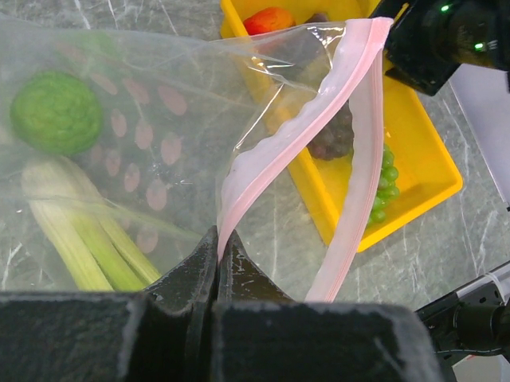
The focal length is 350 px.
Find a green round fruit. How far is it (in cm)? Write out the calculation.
Position in the image: (55, 109)
Edge pixels: (40, 150), (76, 78)
Size in the image = sqrt((76 - 40)^2 + (150 - 78)^2) = 80 px
Actual size: about 8.2 cm
Distance from the camera = focal length * actual size / size in the image = 350 * 8.2 / 80 = 35.9 cm
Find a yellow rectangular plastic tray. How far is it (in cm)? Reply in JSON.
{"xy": [429, 182], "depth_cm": 53.2}
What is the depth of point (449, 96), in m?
0.656
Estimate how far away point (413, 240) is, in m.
0.523
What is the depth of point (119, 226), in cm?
35.9
